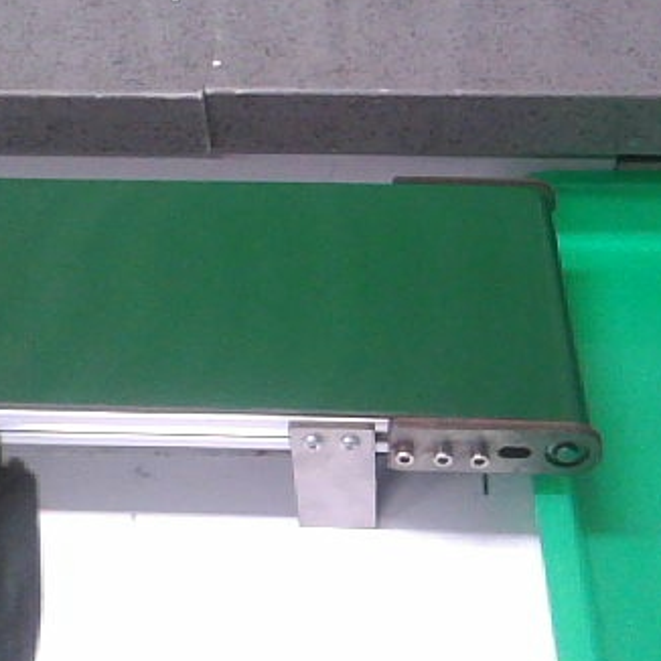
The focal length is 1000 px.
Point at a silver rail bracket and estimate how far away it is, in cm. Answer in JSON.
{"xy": [335, 453], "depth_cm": 39.5}
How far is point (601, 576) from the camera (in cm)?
40.6
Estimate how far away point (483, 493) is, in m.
0.440
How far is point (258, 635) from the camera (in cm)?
39.3
